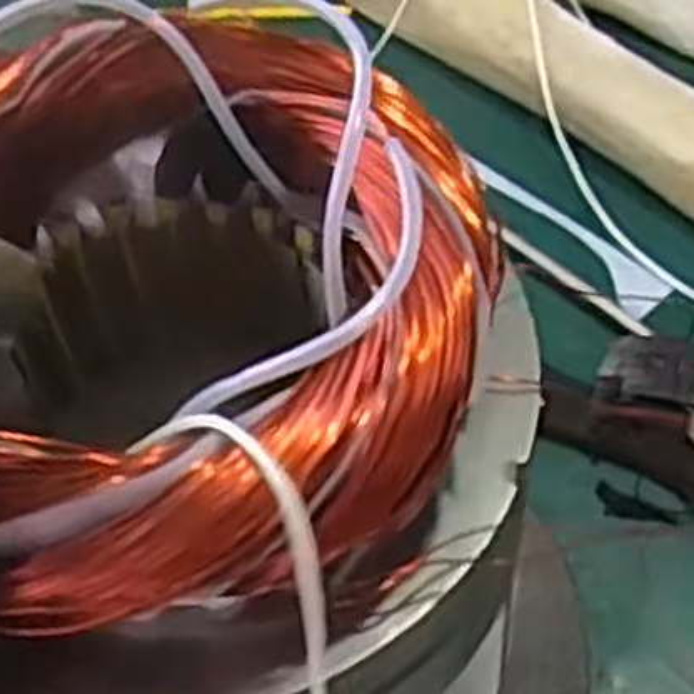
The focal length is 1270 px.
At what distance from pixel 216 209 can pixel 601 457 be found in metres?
0.18

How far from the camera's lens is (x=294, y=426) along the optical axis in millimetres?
209

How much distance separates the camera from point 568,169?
489 mm

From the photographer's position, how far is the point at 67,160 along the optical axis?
10.96 inches

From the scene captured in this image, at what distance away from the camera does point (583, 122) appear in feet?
1.62

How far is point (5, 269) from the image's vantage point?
0.21 metres

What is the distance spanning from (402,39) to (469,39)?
3.0 centimetres

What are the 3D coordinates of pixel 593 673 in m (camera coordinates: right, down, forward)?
(0.073, 0.097, 0.369)

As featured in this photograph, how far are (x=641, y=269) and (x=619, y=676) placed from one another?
0.16 m

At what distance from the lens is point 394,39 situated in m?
0.54

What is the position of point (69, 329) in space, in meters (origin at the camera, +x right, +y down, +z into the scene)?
(-0.067, -0.004, 0.309)

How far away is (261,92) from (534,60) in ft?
0.87

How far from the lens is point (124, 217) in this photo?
0.30m

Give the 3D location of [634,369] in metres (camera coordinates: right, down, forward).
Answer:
(0.097, 0.008, 0.428)

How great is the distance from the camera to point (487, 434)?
10.03 inches

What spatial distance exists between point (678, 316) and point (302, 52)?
0.23 m

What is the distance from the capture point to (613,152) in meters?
0.49
